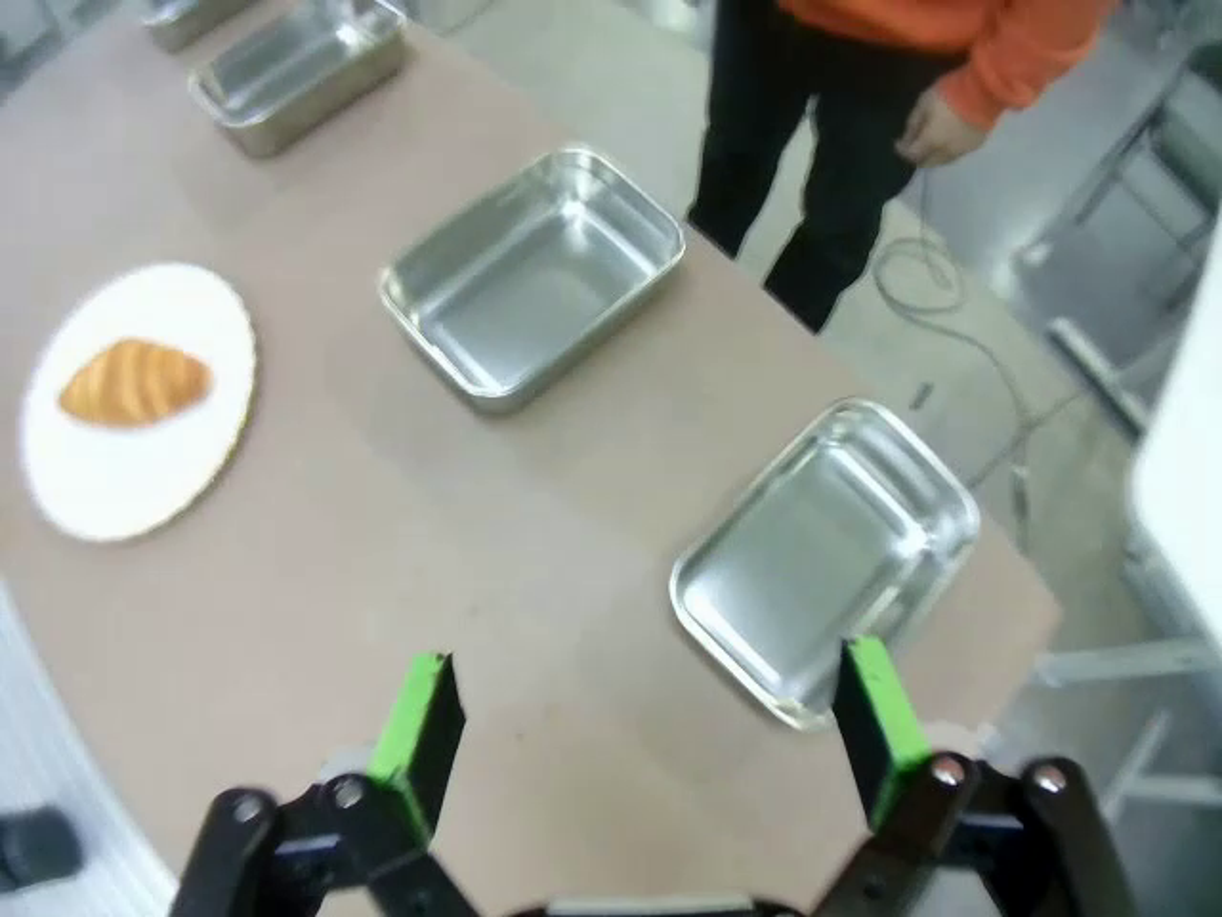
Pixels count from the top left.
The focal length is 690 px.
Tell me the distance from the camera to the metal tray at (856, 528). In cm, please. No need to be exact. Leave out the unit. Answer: 43
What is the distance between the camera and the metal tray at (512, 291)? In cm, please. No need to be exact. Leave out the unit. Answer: 47
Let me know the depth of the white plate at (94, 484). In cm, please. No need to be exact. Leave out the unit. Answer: 41
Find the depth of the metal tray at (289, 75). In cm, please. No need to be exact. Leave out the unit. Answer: 52
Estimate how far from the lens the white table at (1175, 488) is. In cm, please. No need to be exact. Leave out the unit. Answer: 46
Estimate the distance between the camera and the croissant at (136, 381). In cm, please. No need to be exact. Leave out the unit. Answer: 40
